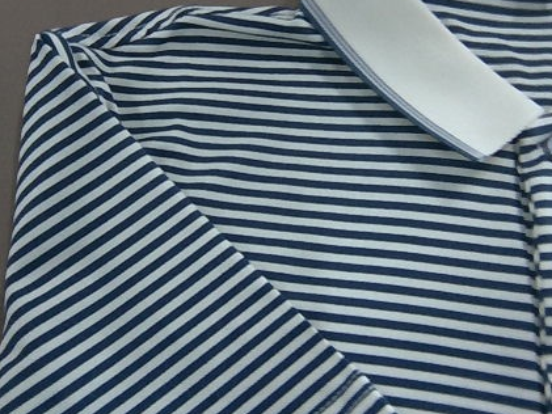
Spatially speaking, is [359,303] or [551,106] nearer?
[359,303]

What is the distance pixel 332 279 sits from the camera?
0.728 feet

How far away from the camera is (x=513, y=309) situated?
22.0 cm

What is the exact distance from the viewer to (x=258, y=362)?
20.7 cm

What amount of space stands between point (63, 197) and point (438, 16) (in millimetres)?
169

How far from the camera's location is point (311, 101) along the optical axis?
24.8 cm

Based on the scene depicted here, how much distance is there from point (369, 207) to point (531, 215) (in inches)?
2.30

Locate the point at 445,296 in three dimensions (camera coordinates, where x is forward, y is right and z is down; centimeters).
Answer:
(22.1, 5.9, 3.1)

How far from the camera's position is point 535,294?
222mm

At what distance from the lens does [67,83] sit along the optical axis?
237mm

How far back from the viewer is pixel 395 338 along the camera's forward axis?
0.216 metres

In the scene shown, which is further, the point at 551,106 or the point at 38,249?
the point at 551,106

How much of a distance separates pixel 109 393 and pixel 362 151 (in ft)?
0.419

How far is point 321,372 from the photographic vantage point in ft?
0.679

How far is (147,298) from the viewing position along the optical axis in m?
0.213

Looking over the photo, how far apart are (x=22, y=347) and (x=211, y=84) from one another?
0.402ft

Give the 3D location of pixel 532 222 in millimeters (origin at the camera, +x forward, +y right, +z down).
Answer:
(230, 93, 5)

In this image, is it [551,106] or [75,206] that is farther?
[551,106]

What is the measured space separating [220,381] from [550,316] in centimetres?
11.5

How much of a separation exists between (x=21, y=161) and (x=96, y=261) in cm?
5.3

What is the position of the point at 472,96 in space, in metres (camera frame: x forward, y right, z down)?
(0.241, 0.076, -0.043)
